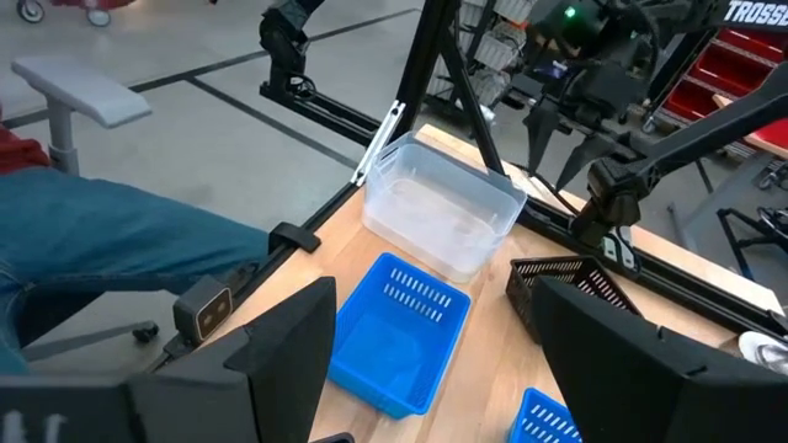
**Question:** With 200 mm more along my pointing direction, would I still be short of the blue basket @ (x=400, y=318)?
A. No
B. Yes
**Answer:** B

**Question:** Work out how far left or right the blue basket @ (x=400, y=318) is from the claw. Answer in millimeters.
**Answer:** 5 mm to the left

**Question:** From the wrist camera's point of view, how high or low is the blue basket @ (x=400, y=318) relative to the gripper's aim?
A. 204 mm up
B. 204 mm down
**Answer:** B

